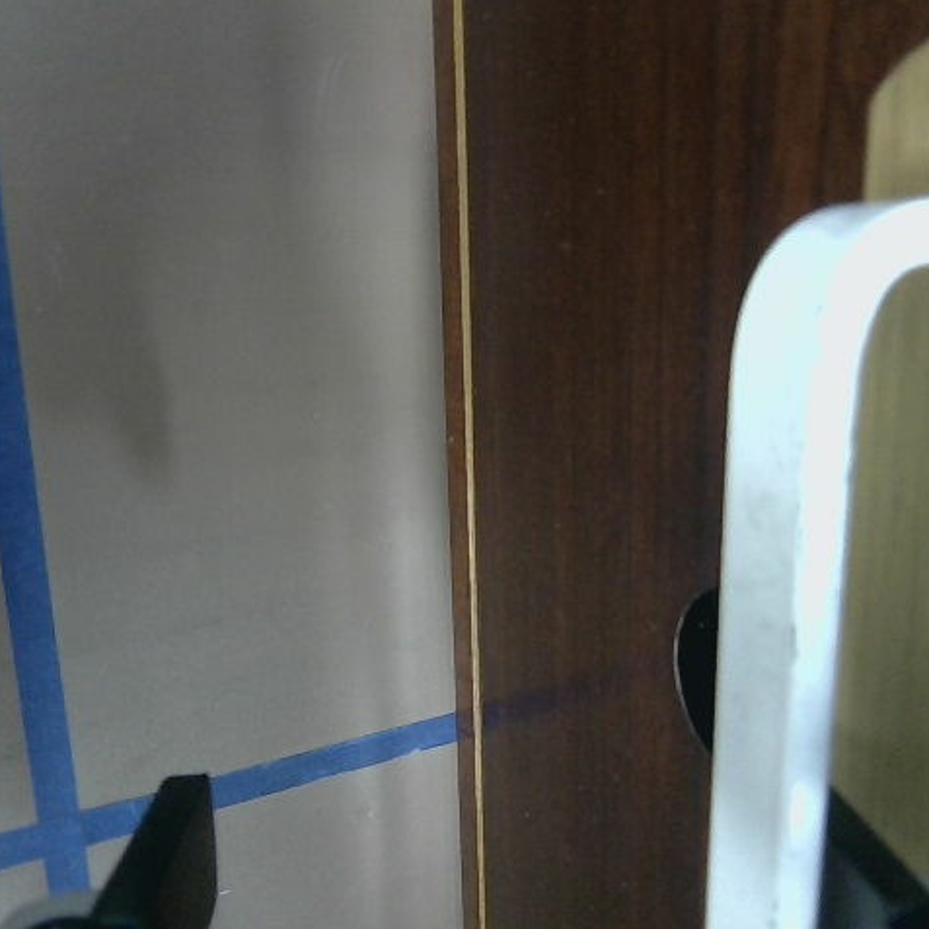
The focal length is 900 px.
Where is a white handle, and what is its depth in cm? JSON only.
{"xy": [820, 285], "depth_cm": 9.8}
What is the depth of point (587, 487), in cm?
20.3
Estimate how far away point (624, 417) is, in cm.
18.7
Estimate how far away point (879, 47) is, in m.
0.124
